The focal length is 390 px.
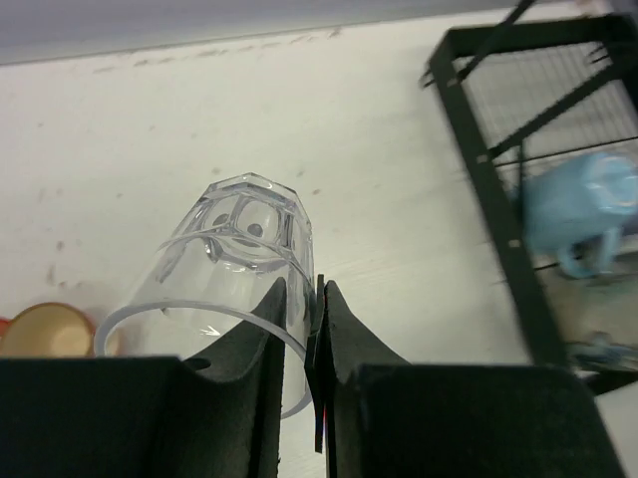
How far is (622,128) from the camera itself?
0.522m

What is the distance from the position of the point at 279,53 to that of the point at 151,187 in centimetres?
22.0

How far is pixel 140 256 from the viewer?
37.4 centimetres

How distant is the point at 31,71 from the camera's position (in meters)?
0.400

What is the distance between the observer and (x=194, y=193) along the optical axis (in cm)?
40.0

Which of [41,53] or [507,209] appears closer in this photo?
[507,209]

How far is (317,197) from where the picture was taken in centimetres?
42.3

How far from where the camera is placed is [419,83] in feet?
1.595

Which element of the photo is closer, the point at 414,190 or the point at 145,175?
the point at 145,175

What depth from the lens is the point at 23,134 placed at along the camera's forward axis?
1.255 feet

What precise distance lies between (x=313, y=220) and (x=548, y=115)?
23.6 centimetres

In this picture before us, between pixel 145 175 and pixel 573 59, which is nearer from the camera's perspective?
pixel 145 175

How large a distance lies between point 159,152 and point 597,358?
46.3 cm

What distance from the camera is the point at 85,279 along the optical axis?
360 millimetres

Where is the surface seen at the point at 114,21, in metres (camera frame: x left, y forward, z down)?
(0.234, 0.426, -0.245)

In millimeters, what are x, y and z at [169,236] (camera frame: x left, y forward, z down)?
(153, 382, -6)

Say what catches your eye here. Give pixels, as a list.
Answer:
- clear glass (238, 244)

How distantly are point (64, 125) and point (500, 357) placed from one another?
517 millimetres
